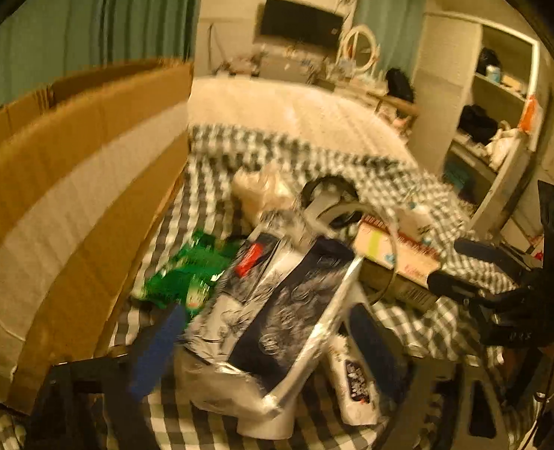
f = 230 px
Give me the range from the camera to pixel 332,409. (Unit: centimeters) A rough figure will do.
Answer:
12
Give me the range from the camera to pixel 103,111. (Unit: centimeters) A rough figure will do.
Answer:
7
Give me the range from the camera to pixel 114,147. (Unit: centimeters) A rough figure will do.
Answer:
9
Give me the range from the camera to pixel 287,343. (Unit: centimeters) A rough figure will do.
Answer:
10
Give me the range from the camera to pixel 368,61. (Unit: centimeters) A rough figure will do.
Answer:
180
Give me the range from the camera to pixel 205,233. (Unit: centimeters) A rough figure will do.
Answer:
20
